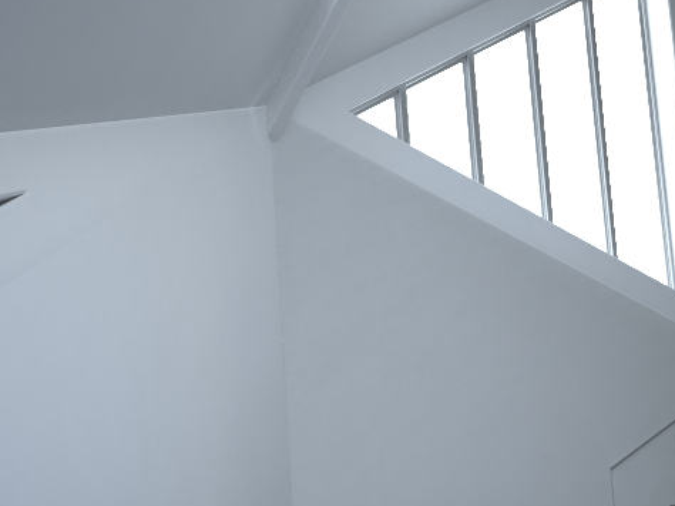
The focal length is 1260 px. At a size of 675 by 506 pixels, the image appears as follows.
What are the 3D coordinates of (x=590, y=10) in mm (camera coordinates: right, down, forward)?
(4043, -3868, 20128)

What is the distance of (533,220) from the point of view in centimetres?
1793

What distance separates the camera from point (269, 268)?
15188mm

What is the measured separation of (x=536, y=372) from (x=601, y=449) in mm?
1571

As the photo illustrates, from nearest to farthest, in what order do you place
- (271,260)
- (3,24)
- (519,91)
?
(3,24) → (271,260) → (519,91)

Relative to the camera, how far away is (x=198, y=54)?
12.5 meters

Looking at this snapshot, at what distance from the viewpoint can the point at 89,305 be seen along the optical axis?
10.4 metres

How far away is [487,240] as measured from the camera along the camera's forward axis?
1741 cm

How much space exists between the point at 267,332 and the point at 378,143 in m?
3.34

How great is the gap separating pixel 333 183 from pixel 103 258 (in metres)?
5.82

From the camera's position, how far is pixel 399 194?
54.9ft

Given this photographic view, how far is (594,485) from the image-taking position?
693 inches

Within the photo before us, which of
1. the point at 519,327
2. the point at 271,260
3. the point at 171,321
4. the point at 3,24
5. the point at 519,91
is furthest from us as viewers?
the point at 519,91

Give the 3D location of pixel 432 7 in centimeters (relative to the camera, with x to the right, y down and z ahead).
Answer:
(128, -330, 1711)

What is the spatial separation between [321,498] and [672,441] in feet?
20.4

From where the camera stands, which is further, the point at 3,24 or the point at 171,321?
the point at 171,321

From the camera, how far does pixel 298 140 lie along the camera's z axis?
16.0m

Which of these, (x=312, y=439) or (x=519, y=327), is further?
(x=519, y=327)

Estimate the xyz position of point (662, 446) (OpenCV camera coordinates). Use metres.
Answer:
(4.83, 2.87, 18.46)

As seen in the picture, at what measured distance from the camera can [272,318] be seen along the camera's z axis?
15.1 metres

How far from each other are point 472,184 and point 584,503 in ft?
15.5

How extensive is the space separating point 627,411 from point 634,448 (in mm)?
545

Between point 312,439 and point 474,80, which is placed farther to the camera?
point 474,80
